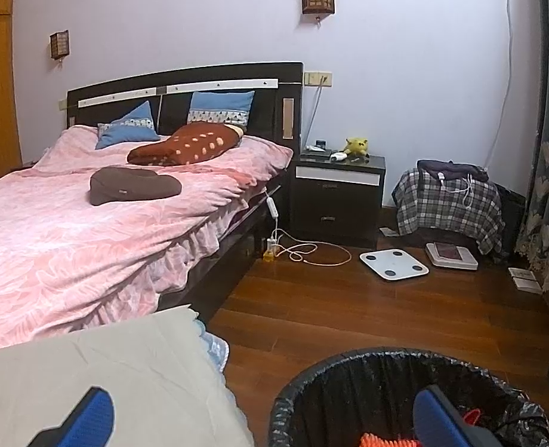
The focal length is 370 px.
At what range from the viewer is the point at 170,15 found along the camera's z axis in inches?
90.37

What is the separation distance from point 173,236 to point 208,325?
442 millimetres

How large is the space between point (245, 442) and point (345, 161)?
5.985 feet

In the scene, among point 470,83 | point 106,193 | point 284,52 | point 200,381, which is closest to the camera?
point 200,381

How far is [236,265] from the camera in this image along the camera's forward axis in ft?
5.29

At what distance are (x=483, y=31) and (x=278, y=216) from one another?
5.773 feet

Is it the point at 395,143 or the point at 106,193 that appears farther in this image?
the point at 395,143

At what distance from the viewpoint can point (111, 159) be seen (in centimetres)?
197.4

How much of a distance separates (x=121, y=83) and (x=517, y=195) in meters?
2.86

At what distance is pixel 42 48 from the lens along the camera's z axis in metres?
2.65

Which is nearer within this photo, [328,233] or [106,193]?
[106,193]

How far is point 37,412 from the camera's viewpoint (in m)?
0.35

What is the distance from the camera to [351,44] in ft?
6.80

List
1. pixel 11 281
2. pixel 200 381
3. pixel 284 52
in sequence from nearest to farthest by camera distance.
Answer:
pixel 200 381
pixel 11 281
pixel 284 52

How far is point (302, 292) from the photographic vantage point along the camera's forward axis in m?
1.62

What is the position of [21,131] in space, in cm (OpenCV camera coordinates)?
(-253.4, -107.1, 302.1)

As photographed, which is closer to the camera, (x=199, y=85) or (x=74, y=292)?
(x=74, y=292)

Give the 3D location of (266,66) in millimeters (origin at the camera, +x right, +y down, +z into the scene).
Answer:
(-45, -1028, 2231)

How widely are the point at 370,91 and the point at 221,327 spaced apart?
1660 mm

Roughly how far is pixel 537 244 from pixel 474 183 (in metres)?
0.50

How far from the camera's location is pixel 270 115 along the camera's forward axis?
2.26 meters

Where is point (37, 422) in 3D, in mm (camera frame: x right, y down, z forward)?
(-297, 232, 335)

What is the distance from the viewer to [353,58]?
82.68 inches
